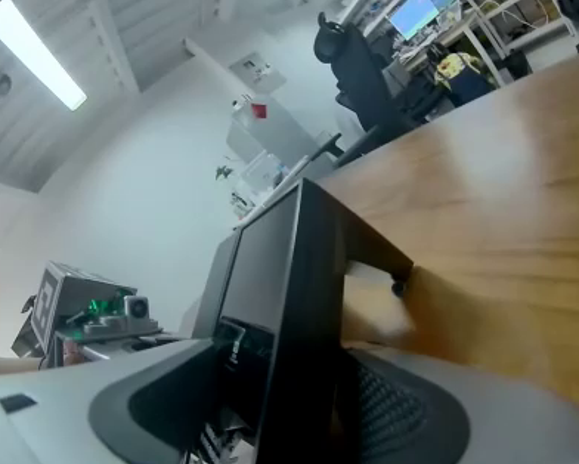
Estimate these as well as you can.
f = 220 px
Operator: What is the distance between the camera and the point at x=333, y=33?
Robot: Approximately 0.78m.
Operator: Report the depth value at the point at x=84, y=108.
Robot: Somewhere near 1.73m.
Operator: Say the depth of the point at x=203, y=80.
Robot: About 2.38m.
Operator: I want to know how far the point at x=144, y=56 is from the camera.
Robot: That's 1.89m.
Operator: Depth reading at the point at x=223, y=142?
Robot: Estimated at 2.46m.
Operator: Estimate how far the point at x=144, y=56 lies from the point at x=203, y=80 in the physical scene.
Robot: Somewhere around 0.79m.
